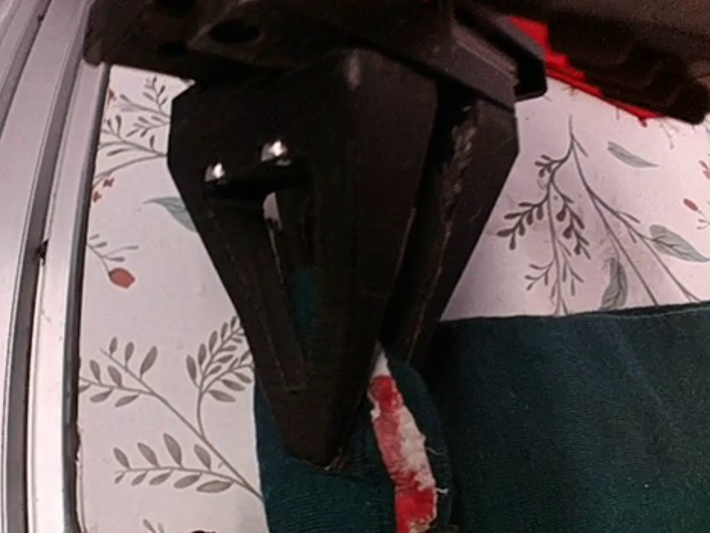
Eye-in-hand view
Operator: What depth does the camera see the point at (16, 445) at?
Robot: 0.111 m
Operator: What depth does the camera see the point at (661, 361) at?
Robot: 0.146 m
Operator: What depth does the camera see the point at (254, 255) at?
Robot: 0.110 m
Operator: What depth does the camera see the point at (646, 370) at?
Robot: 0.144 m
